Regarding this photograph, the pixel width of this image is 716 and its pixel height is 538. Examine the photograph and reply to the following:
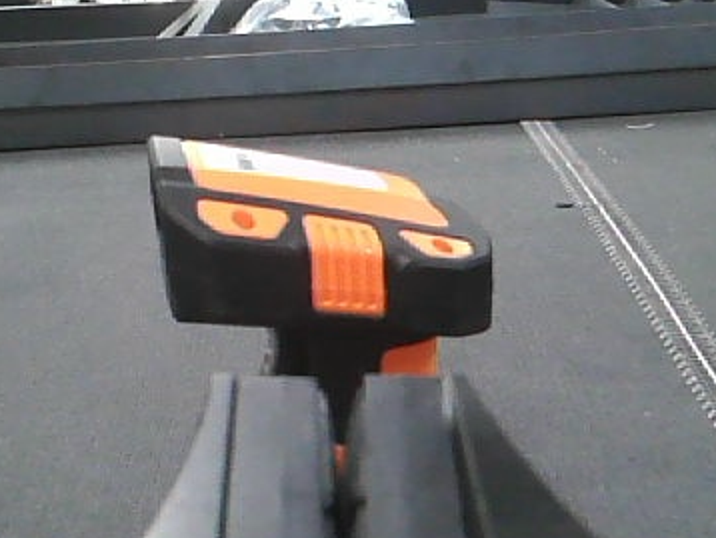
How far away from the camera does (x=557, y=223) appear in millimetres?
678

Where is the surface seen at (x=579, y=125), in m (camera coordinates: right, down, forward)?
(0.196, -0.128, 0.873)

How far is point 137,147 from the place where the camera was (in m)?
0.89

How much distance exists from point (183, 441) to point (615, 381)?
21.2cm

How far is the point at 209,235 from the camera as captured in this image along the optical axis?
0.25 meters

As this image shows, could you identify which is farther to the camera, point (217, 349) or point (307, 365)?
point (217, 349)

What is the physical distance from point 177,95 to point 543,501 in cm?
82.3

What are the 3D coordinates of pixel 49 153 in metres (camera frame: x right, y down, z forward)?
(-0.280, -0.105, 0.887)

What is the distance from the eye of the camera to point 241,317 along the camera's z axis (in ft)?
0.84

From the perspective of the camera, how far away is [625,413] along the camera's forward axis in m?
0.47

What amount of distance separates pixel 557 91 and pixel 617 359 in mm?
421

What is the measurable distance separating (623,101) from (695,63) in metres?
0.07

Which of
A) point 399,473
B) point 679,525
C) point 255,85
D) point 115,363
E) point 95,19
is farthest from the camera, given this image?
point 95,19

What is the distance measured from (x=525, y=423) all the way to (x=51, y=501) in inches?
8.47

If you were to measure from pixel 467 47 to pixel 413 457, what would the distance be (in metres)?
0.81

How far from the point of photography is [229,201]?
0.26m

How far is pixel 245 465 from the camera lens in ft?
0.33

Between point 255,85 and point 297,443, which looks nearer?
point 297,443

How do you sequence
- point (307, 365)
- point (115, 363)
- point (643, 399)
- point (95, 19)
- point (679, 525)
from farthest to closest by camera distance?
point (95, 19) → point (115, 363) → point (643, 399) → point (679, 525) → point (307, 365)

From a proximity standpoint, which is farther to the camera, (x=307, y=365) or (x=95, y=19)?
(x=95, y=19)

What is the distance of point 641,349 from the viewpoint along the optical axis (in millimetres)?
525

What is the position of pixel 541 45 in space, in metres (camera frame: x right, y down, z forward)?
(0.163, -0.199, 0.871)

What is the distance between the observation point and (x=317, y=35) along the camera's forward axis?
1.09 metres
